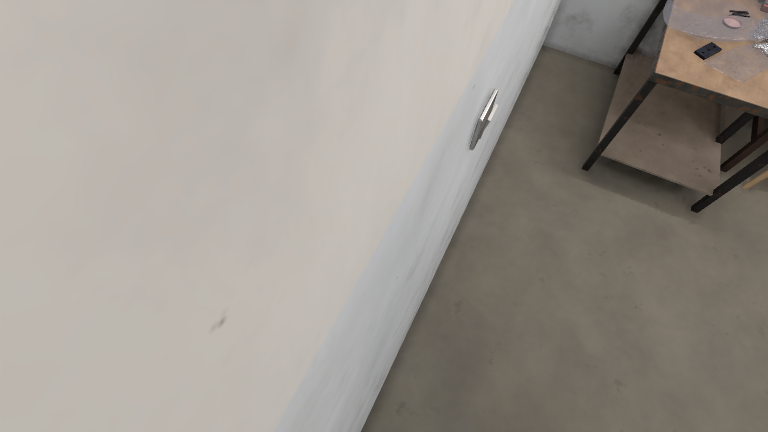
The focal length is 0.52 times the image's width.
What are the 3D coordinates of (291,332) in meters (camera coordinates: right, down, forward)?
(-0.054, 0.068, 0.238)

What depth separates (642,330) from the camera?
1.774 m

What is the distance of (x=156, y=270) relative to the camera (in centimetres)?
10.7

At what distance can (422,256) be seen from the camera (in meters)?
0.858

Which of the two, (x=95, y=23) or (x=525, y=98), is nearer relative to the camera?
(x=95, y=23)

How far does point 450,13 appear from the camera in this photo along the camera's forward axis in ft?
0.883

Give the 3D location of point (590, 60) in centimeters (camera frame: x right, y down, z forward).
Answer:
(128.9, -97.1, 255.9)

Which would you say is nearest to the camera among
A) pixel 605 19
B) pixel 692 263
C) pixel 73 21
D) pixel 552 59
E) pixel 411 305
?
pixel 73 21

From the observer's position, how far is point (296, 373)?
288mm

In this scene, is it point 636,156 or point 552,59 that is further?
point 552,59

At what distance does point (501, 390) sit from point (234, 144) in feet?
5.836

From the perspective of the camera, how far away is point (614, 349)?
1.736 m

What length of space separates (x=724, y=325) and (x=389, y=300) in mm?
1907

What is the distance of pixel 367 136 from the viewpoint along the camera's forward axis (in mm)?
218

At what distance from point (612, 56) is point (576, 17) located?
334mm

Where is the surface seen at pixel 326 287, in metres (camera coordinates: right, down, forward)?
(-0.037, 0.047, 0.267)

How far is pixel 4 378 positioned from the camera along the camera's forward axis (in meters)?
0.079

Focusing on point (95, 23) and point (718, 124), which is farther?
point (718, 124)

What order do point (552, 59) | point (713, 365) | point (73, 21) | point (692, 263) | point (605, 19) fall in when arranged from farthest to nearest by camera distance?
point (552, 59)
point (605, 19)
point (692, 263)
point (713, 365)
point (73, 21)

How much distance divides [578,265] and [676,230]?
554mm

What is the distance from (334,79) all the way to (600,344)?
1.941 meters

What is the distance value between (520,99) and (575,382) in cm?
154.3

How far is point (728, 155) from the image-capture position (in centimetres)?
222.2
